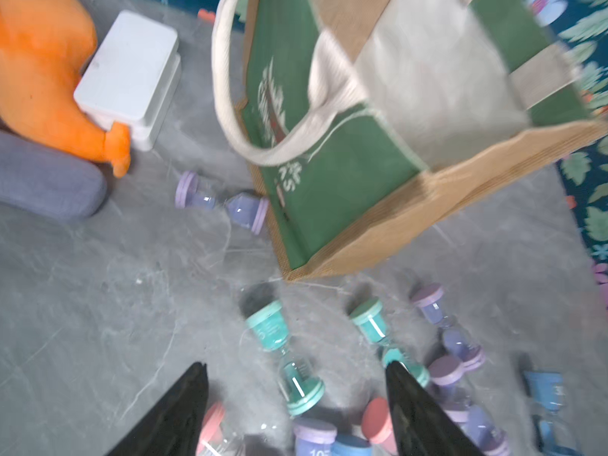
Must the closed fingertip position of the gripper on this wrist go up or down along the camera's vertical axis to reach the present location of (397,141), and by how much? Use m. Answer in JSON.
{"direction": "up", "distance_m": 0.089}

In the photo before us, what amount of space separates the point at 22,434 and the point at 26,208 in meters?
0.182

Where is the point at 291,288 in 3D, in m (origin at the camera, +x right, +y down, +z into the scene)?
(-0.016, 0.071, 0.319)

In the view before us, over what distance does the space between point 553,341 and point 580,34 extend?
1.620 ft

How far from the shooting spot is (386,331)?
1.081ft

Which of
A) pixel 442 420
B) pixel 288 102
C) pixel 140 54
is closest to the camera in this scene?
pixel 442 420

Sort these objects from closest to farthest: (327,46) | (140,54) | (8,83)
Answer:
(327,46)
(8,83)
(140,54)

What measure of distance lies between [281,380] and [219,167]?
25.9cm

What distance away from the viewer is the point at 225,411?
0.255m

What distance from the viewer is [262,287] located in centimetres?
30.8

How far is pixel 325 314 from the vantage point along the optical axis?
32.1 cm

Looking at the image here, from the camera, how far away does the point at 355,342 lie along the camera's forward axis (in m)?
0.321

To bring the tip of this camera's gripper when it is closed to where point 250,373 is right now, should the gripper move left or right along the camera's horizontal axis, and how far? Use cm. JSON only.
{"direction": "left", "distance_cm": 5.8}

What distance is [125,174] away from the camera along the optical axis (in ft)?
0.983

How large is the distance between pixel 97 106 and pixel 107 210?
0.102m

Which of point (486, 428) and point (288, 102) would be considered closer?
point (288, 102)

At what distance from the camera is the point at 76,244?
0.857 ft

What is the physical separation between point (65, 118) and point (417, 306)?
45.7 cm

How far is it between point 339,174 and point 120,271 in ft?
0.817

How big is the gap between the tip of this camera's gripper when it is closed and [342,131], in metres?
0.115

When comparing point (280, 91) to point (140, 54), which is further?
point (140, 54)

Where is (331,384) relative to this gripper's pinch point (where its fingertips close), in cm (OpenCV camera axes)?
(3.3, 12.0, 20.1)

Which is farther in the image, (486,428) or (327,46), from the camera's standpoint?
(486,428)

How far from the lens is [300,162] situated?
208 mm

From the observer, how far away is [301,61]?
0.511 ft

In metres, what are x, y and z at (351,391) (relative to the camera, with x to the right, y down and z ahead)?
(0.056, 0.182, 0.300)

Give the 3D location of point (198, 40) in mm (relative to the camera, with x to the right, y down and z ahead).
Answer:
(-168, -278, 404)
